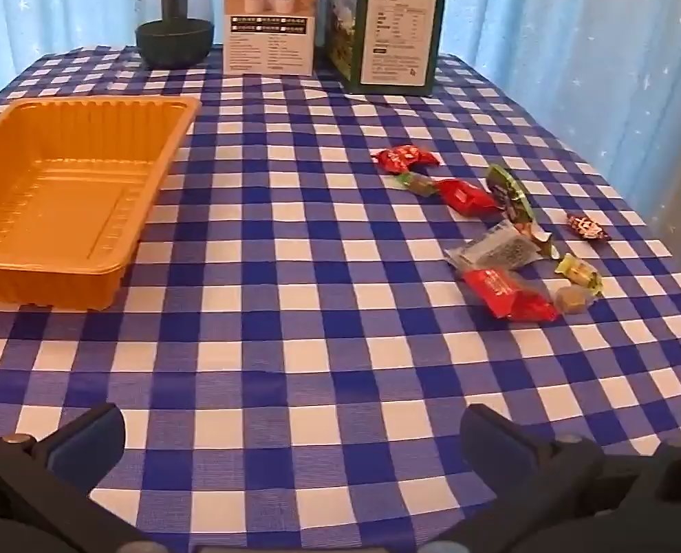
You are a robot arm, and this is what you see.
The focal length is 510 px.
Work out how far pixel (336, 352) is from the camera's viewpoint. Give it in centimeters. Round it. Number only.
33
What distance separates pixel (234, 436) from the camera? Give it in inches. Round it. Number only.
11
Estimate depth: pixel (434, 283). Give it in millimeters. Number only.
397
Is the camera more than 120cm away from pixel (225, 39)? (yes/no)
No
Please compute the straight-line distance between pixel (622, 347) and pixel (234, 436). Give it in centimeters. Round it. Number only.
30
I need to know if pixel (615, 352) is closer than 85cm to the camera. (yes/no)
Yes
